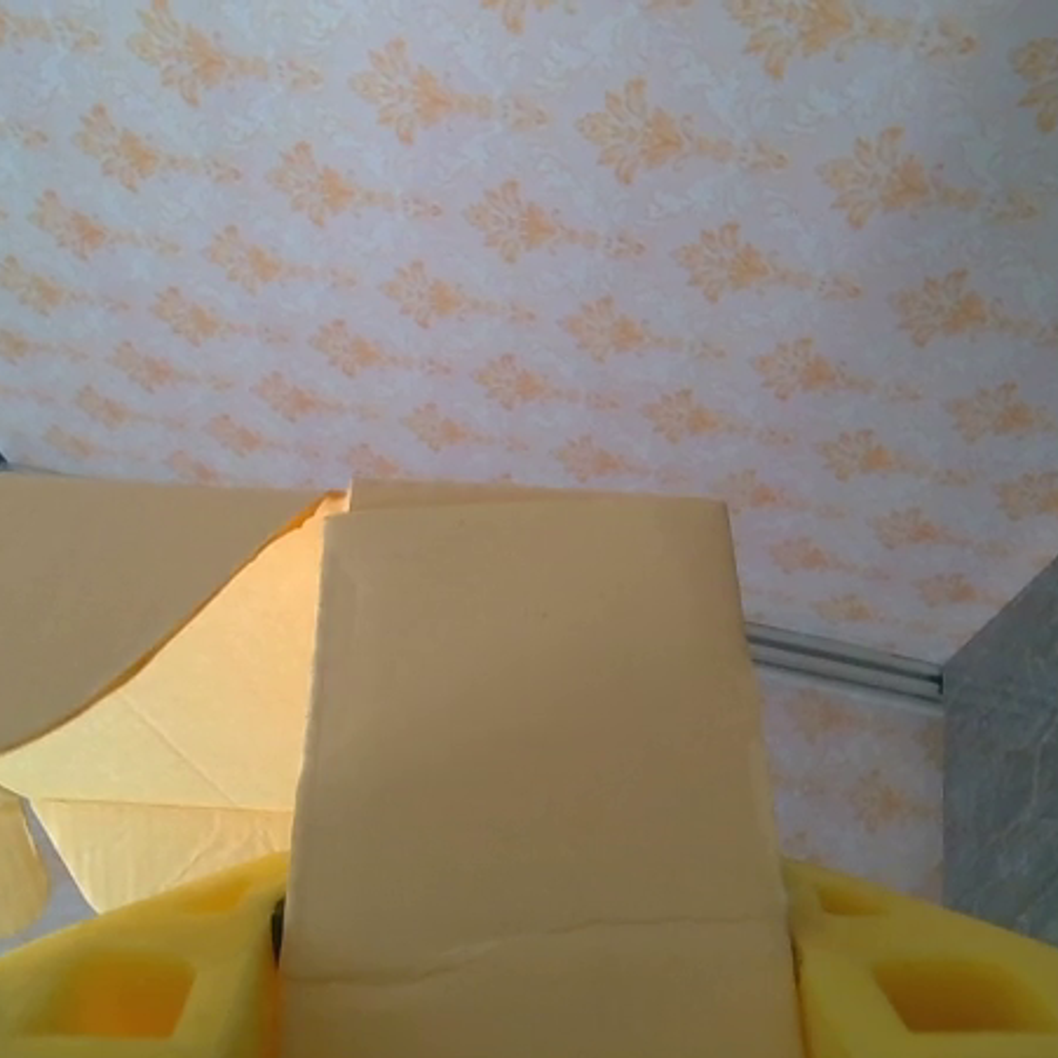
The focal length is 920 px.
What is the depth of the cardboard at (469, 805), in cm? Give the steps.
True size: about 3.9 cm
Endpoints: (299, 805), (768, 805)
Size in pixels = 768 - 299 = 469 px
Depth = focal length * true size / size in pixels = 920 * 3.9 / 469 = 7.7 cm
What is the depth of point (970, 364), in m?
0.54
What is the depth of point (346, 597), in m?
0.08
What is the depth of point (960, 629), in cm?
79.0
